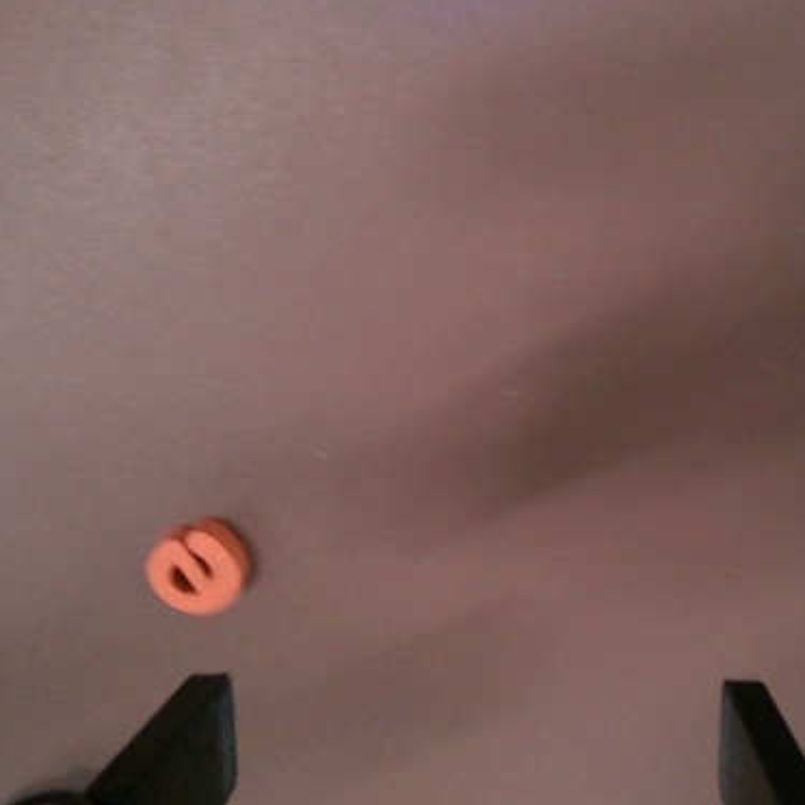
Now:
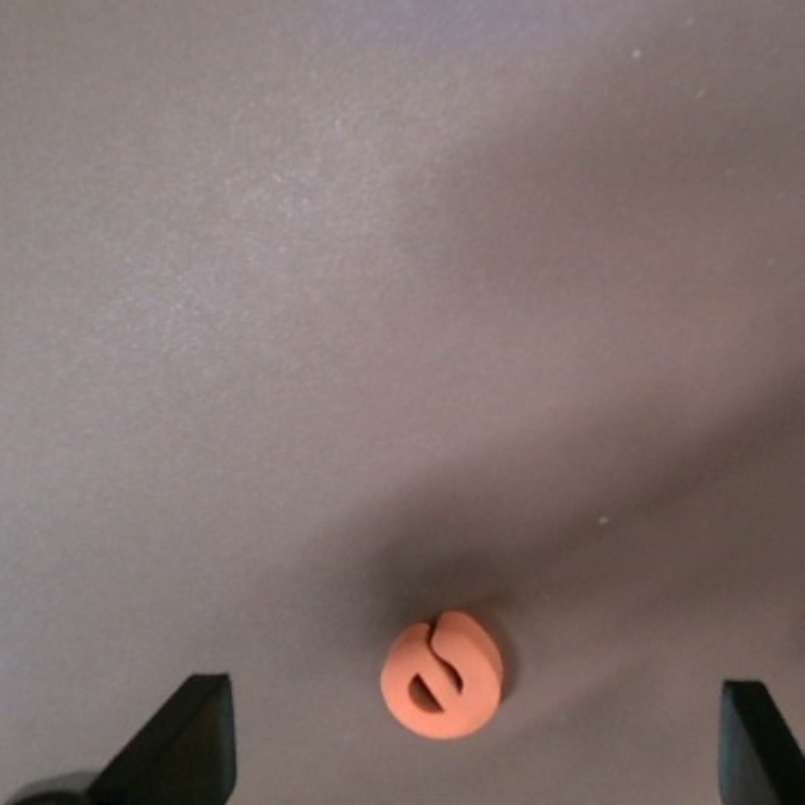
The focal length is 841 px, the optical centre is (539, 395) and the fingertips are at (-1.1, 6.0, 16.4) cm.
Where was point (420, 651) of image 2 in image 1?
[178, 548]
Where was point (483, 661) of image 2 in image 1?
[229, 557]
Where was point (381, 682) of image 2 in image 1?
[147, 569]
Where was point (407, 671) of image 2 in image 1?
[167, 562]
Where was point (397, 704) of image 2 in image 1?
[159, 586]
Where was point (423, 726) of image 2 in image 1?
[181, 603]
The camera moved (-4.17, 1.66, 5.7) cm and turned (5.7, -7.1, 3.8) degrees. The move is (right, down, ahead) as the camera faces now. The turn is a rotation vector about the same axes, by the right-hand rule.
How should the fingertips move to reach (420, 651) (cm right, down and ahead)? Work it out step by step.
Match in image 1: (178, 548)
Lens distortion: small
Without the rotation = (178, 548) rotated by (-5.7, 7.1, -3.8) degrees = (302, 648)
Disparity in x = 302 - 420 = -118 px
Pixels from centre = 302 - 539 = -237 px
Depth = (focal length * move right - pixels from centre * move ahead) / disparity = (841 * (-4.17) - (-237) * 5.7) / (-118) = (-3506.97 - (-1350.9)) / (-118) = -2156.07 / (-118) = 18.3 cm
Right of the camera = (x - centre x) * depth / focal length = (420 - 539) * 18.3 / 841 = -2.6 cm
Down from the camera = (y - centre y) * depth / focal length = (651 - 395) * 18.3 / 841 = 5.6 cm
From the fingertips = (right, down, depth) - fingertips = (-2.6, 5.6, 18.3) - (-1.1, 6.0, 16.4) = (-1.5, -0.4, 1.9) cm
Between the fingers? no
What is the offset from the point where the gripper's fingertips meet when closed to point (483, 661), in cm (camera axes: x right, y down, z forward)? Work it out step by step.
Match in image 1: (229, 557)
Lens distortion: small
Without the rotation = (229, 557) rotated by (-5.7, 7.1, -3.8) degrees = (350, 655)
Disparity in x = 350 - 483 = -133 px
Pixels from centre = 350 - 539 = -189 px
Depth = (focal length * move right - pixels from centre * move ahead) / disparity = (841 * (-4.17) - (-189) * 5.7) / (-133) = (-3506.97 - (-1077.3)) / (-133) = -2429.67 / (-133) = 18.3 cm
Right of the camera = (x - centre x) * depth / focal length = (483 - 539) * 18.3 / 841 = -1.2 cm
Down from the camera = (y - centre y) * depth / focal length = (661 - 395) * 18.3 / 841 = 5.8 cm
From the fingertips = (right, down, depth) - fingertips = (-1.2, 5.8, 18.3) - (-1.1, 6.0, 16.4) = (-0.1, -0.2, 1.9) cm
Between the fingers? no
